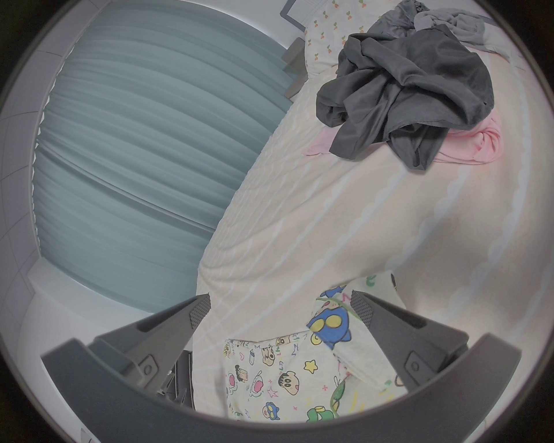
> For this image, determine the depth of the surface at [216, 165].
1: 108.0 centimetres
2: 54.8 centimetres
3: 27.8 centimetres
4: 14.1 centimetres
1
> Find the depth of the surface at [252, 145].
1: 169.0 centimetres
2: 110.2 centimetres
2
> which is nearer, the surface at [222, 206] or the surface at [194, 179]
1: the surface at [194, 179]
2: the surface at [222, 206]
1
> the depth at the surface at [405, 235]?
1: 8.2 centimetres
2: 2.8 centimetres
3: 13.9 centimetres
4: 4.8 centimetres
3
> Find the distance between the surface at [151, 221] and the camera.
1: 106.6 centimetres
2: 49.1 centimetres
3: 22.6 centimetres
1
> What's the z-distance of the surface at [389, 151] from the camera?
1: 7.5 centimetres
2: 11.8 centimetres
3: 4.8 centimetres
4: 18.5 centimetres
4
